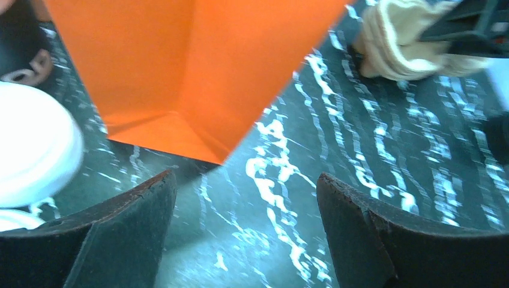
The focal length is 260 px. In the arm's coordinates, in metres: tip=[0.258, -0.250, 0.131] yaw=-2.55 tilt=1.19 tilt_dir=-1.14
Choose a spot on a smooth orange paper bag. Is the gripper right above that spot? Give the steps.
Smooth orange paper bag: at (180, 100)
Going straight down, the gripper lands at: (203, 195)
Offset right in the picture ≈ -0.031 m
Offset up in the picture ≈ 0.082 m
Picture right, in the arm's axes = (cos(yaw), sin(yaw)) = (cos(-2.55), sin(-2.55)) = (-0.830, -0.558)
Picture up, in the arm's axes = (-sin(yaw), cos(yaw)) = (0.558, -0.830)
Move = offset right × picture right + offset up × picture up = -0.031 × (-0.830, -0.558) + 0.082 × (0.558, -0.830) = (0.071, -0.051) m
Goal = tip + move = (0.258, -0.250) + (0.071, -0.051) = (0.329, -0.301) m
Distance to move = √(0.071² + (-0.051)²) = 0.087 m
Lined up (within 0.02 m)? 0.087 ≥ 0.02, so no
